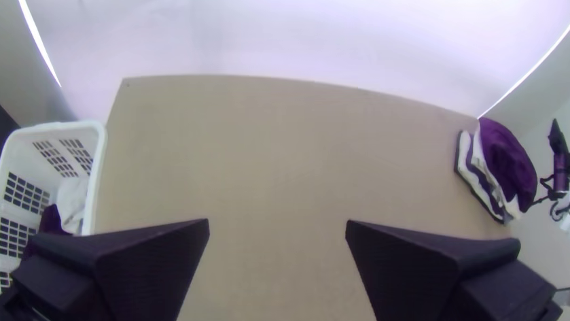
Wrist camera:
Along the camera's viewing axis, the white basket at <96, 175> is 12.8 inches out.
In camera coordinates, the point at <467, 73> has a depth of 24.8 inches.
Taking depth into account, the point at <142, 124> and the point at <141, 54> are 10.5 inches apart.
Between the point at <141, 54> and the point at <142, 124>, the one that lies farther from the camera is the point at <141, 54>.
